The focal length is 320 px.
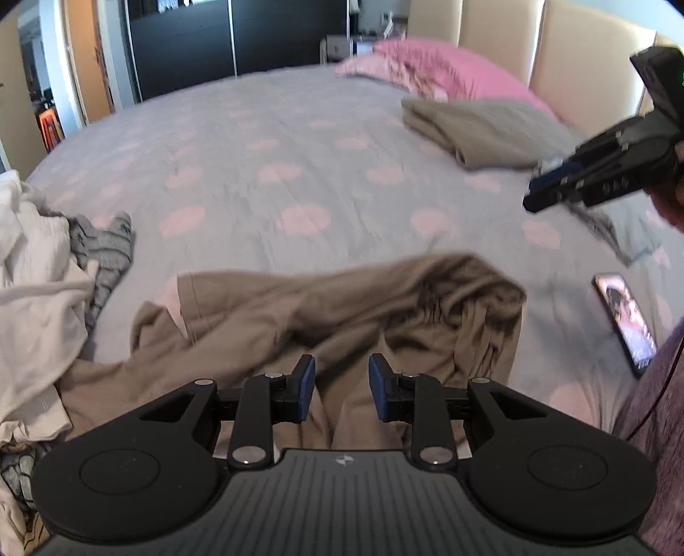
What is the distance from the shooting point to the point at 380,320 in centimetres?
26.3

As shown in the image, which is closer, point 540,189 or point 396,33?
point 540,189

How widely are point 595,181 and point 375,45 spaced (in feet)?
4.290

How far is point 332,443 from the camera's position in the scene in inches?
8.23

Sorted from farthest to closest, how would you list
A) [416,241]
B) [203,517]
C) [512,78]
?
[512,78], [416,241], [203,517]

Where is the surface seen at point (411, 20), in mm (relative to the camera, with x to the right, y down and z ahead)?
(389, -1505, 1333)

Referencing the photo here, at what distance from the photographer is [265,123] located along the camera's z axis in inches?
27.49

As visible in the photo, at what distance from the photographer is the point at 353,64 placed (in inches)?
43.17

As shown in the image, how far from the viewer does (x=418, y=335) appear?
26.5 cm

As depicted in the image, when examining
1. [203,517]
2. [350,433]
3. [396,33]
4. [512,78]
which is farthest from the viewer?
[396,33]

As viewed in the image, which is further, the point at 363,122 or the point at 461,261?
the point at 363,122

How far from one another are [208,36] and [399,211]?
7.369ft

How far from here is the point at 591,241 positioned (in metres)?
0.405

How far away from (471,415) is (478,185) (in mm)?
502

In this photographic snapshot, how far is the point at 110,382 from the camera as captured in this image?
0.730 ft

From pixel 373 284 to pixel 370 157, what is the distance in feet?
1.221

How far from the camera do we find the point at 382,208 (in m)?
0.433

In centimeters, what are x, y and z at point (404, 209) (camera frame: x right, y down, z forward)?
(8.4, -10.5, 43.4)

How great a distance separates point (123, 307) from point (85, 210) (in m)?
0.336

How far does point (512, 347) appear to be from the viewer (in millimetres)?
252

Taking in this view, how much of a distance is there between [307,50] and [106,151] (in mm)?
1918

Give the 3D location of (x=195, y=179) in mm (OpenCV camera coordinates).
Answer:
(-259, -183, 496)

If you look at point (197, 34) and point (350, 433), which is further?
point (197, 34)
